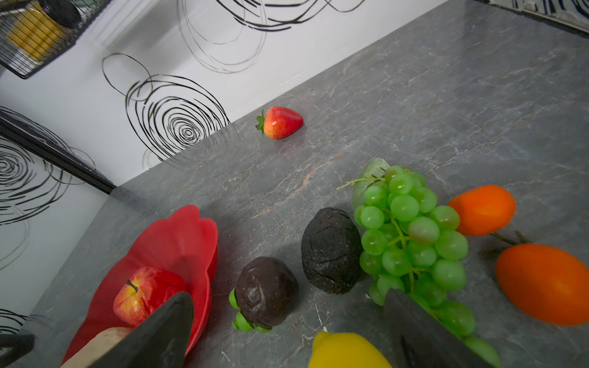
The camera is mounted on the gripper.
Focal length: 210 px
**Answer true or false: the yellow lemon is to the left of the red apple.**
False

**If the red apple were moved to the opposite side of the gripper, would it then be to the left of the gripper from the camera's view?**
No

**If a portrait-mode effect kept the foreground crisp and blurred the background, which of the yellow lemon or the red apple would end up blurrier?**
The red apple

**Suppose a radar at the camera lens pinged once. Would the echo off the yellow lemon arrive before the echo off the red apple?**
Yes

